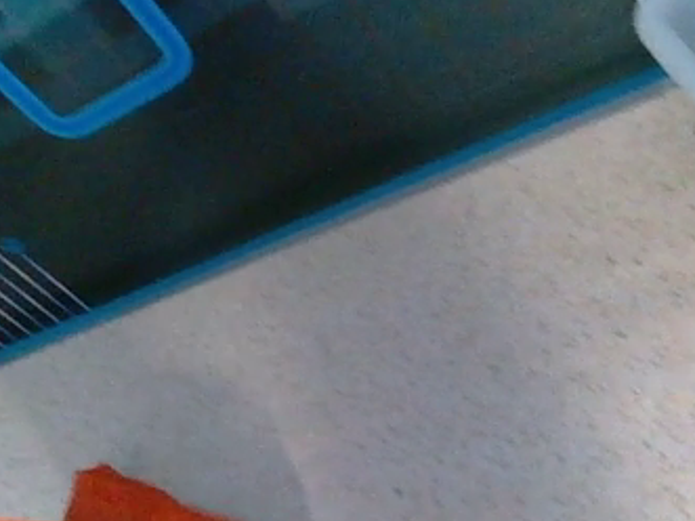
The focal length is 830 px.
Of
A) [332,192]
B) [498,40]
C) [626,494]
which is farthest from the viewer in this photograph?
[332,192]

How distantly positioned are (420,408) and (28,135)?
34.1cm

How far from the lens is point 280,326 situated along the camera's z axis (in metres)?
0.575

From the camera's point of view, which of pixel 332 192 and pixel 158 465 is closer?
pixel 158 465

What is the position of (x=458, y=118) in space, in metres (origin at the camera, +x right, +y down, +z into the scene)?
(0.077, -0.098, 0.585)

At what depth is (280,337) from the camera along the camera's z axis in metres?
0.569

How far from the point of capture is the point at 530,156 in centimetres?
55.1

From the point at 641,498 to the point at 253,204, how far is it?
1.194 ft

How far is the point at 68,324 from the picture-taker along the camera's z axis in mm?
724

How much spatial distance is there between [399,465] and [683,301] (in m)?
0.174

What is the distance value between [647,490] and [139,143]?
0.404 metres

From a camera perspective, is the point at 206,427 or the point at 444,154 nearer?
the point at 206,427

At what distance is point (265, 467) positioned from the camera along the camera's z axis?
50.7 centimetres

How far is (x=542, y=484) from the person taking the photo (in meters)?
0.414

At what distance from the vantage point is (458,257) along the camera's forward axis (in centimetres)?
53.1

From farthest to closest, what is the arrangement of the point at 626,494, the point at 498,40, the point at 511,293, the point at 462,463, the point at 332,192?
the point at 332,192
the point at 498,40
the point at 511,293
the point at 462,463
the point at 626,494

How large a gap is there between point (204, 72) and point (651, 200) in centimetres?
29.2

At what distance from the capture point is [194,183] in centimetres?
62.2

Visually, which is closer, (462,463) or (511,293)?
(462,463)

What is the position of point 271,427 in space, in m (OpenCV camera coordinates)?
(-0.049, 0.108, 0.524)

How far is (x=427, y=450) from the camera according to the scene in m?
0.457

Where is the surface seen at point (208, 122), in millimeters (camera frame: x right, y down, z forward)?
(-99, -97, 580)

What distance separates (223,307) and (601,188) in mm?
282
